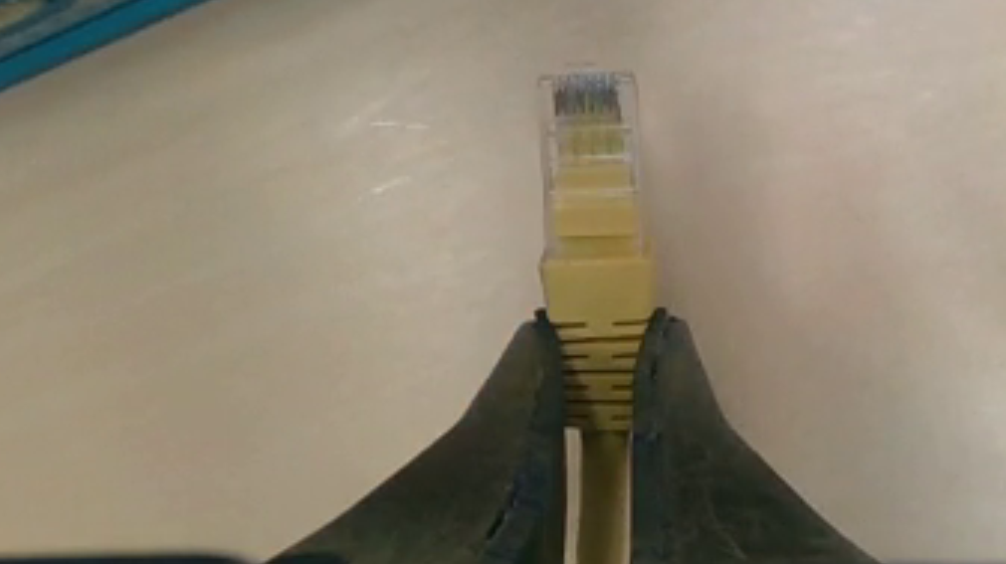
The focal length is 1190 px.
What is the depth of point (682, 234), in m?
0.177
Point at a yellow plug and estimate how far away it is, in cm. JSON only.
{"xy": [595, 270], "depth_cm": 13.6}
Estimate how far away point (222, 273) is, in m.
0.186
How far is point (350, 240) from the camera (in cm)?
18.4
